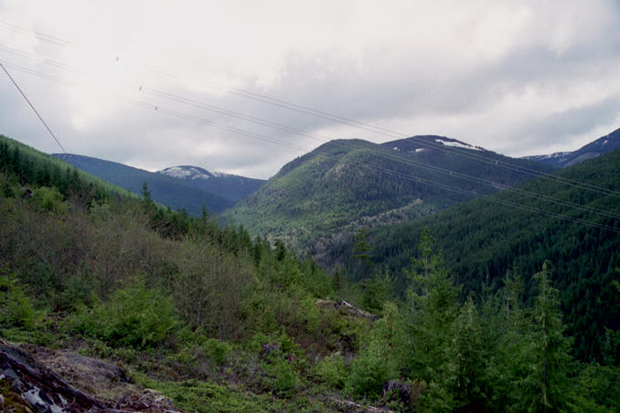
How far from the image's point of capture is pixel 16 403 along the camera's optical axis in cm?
386

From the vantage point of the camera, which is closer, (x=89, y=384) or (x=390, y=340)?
(x=89, y=384)

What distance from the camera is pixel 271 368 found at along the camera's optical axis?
44.4ft

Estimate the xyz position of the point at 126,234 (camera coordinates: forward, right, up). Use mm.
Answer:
(24516, -12774, -1943)

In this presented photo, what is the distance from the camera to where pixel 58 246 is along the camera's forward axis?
2150cm

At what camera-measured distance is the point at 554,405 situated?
13039mm

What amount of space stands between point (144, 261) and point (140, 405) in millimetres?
15497

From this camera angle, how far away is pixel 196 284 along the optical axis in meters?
20.9

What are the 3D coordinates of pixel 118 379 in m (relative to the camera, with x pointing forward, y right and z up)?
(8.07, -4.39, -3.97)

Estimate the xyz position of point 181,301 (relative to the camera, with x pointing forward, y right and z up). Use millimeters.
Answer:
(20062, -7325, -5396)

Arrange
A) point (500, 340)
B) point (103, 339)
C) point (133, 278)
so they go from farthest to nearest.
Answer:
point (500, 340) → point (133, 278) → point (103, 339)

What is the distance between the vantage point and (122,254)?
76.2 ft

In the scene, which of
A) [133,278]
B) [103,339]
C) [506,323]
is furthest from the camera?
[506,323]

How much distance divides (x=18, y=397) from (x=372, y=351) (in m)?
12.8

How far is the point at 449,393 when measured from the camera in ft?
43.7

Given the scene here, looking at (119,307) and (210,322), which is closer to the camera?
(119,307)

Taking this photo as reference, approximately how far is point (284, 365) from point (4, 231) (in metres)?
18.2

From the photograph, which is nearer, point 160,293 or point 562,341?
point 562,341

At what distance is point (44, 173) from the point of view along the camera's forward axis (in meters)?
62.8

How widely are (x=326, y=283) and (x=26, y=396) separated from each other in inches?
1914

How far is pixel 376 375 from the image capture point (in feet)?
43.6

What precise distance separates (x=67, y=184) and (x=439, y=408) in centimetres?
7008

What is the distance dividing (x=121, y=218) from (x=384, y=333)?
23.2 metres
